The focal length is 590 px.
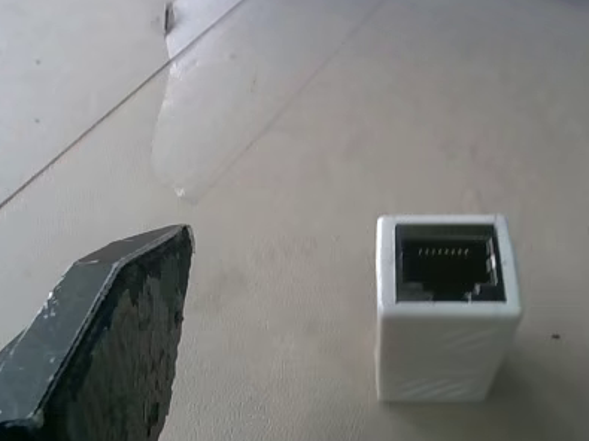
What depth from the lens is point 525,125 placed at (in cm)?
14.4

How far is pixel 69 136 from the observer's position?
0.16 meters

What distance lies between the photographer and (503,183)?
13.4cm

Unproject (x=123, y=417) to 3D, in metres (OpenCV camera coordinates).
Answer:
(-0.020, 0.023, 0.070)

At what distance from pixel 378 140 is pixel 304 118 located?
0.02 m

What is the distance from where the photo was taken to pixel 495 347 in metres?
0.09

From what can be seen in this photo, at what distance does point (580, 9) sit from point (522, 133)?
5.5 cm

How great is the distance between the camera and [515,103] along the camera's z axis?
5.85 inches

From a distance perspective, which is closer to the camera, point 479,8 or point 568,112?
point 568,112

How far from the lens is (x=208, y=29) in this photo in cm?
17.8

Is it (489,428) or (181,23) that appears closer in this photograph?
(489,428)

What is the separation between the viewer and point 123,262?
77 millimetres

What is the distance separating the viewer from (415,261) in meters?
0.09

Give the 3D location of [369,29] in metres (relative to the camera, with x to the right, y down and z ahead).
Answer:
(0.022, -0.056, 0.171)

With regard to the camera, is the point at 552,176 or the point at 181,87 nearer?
the point at 552,176

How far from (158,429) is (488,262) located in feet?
0.18

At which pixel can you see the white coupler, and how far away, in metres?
(446,306), 0.082 metres

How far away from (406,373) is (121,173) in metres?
0.09
